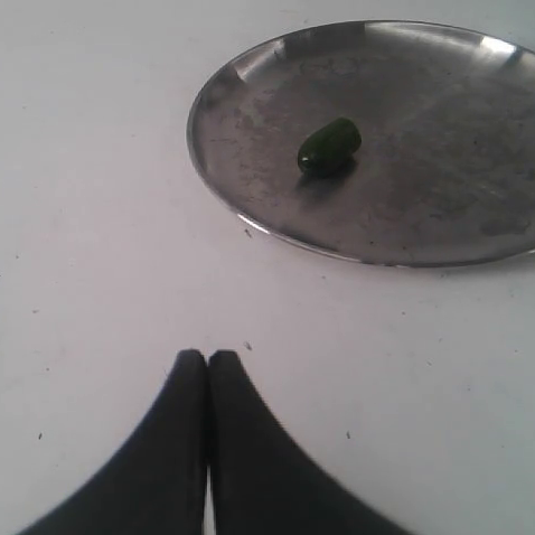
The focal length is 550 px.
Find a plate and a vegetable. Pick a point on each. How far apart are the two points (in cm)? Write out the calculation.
Plate: pixel (449, 184), depth ≈ 31.5 cm
Vegetable: pixel (331, 144), depth ≈ 32.2 cm
Gap across the image ≈ 6.9 cm
Depth gap = 32.2 - 31.5 = 0.7 cm
Distance = √(gap across the image² + depth gap²) = √(6.9² + 0.7²) = 6.9 cm
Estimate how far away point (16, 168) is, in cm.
36.4
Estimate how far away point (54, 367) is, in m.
0.249
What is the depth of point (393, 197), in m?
0.311
